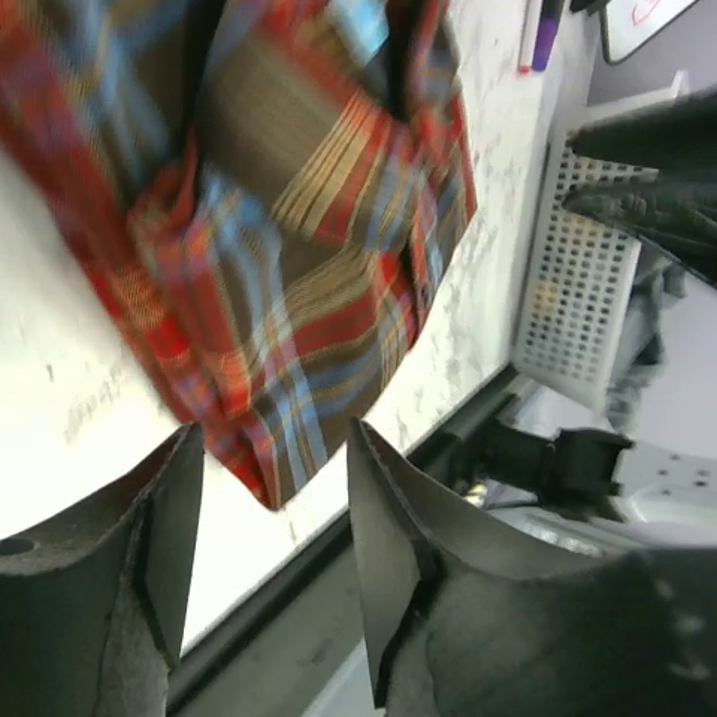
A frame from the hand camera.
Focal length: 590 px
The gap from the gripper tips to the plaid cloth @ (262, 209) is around 80 mm.
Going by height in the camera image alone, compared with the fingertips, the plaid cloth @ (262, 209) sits higher.
